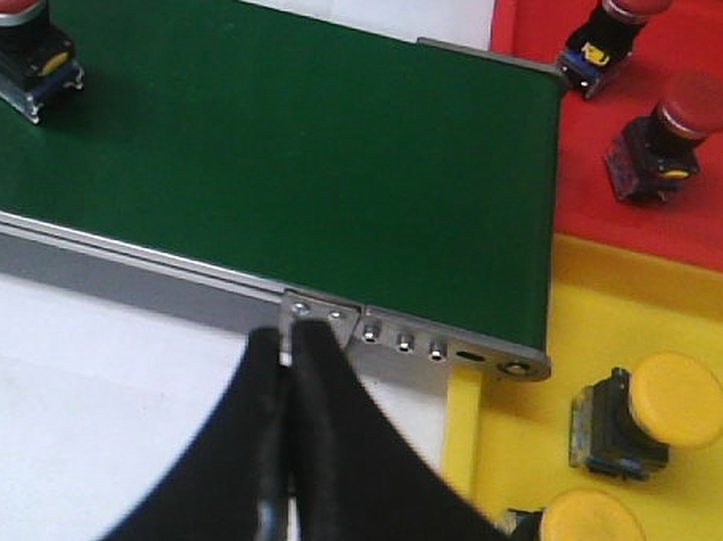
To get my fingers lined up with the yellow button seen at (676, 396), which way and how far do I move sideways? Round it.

Probably 0.15 meters right.

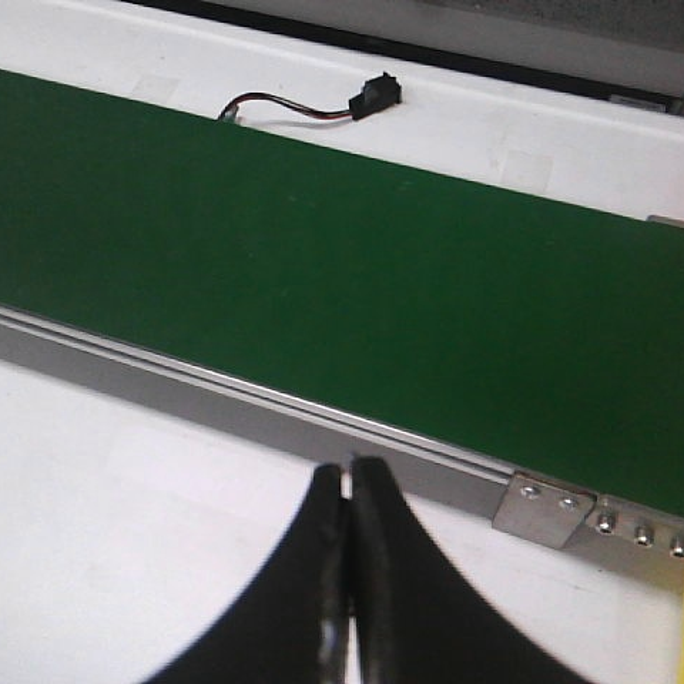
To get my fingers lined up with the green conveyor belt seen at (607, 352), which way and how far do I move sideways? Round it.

Probably 0.11 meters right.

